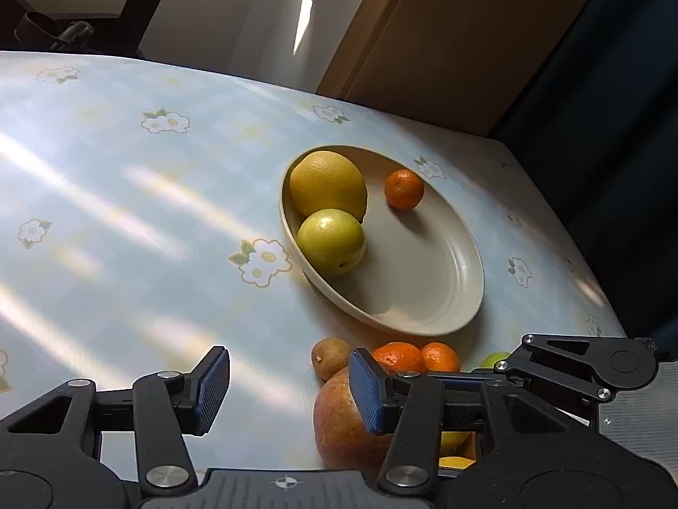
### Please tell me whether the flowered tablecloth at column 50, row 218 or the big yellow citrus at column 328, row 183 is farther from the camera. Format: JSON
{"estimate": "big yellow citrus"}

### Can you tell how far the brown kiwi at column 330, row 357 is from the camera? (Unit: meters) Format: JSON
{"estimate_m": 0.238}

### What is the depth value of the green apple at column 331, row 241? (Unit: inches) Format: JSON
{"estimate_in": 10.5}

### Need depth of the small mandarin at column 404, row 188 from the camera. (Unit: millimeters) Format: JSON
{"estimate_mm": 363}

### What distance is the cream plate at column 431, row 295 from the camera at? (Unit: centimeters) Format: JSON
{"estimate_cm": 33.3}

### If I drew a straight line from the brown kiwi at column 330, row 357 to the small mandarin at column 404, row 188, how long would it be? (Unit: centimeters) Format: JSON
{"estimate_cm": 19.4}

